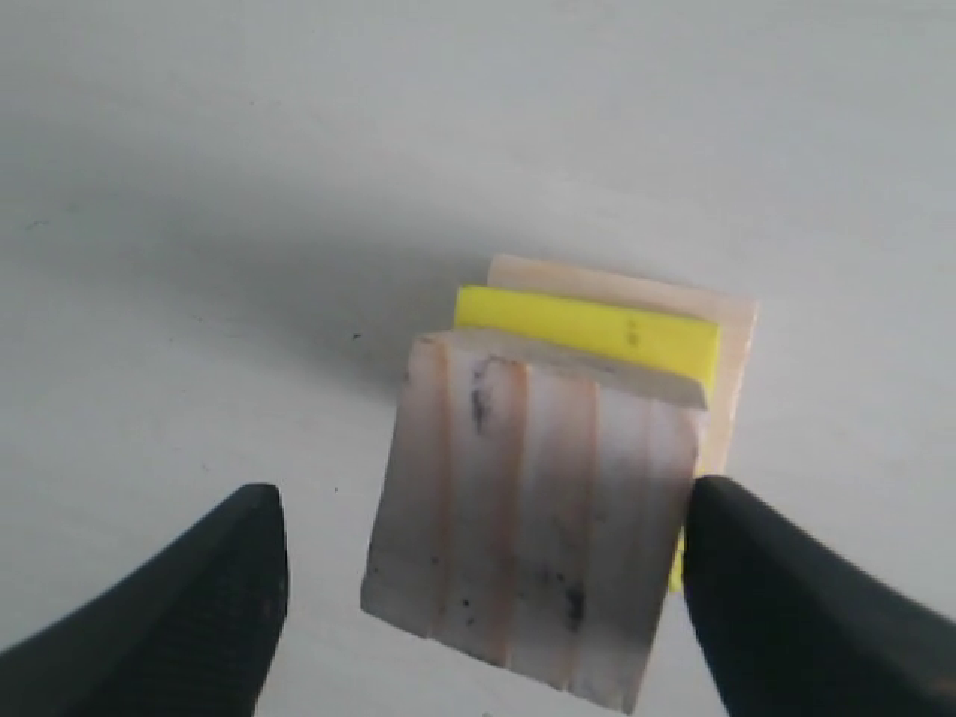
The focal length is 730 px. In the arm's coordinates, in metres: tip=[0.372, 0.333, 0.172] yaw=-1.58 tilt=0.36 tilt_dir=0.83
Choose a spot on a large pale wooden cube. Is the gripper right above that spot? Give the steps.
Large pale wooden cube: at (535, 492)
Where the gripper would land: (484, 536)
Gap right in the image ~ 0.009 m
Gap up in the image ~ 0.009 m
Image right, in the arm's axes = (cos(yaw), sin(yaw)) = (cos(-1.58), sin(-1.58)) = (-0.009, -1.000)
Image up, in the arm's axes = (-sin(yaw), cos(yaw)) = (1.000, -0.009)
Move = gap right * image right + gap up * image up = 0.009 * (-0.009, -1.000) + 0.009 * (1.000, -0.009) = (0.009, -0.009) m
Goal = tip + move = (0.372, 0.333) + (0.009, -0.009) = (0.381, 0.324) m
Distance to move = sqrt(0.009**2 + (-0.009)**2) = 0.013 m
Lined up (within 0.02 m)? 0.013 < 0.02, so yes
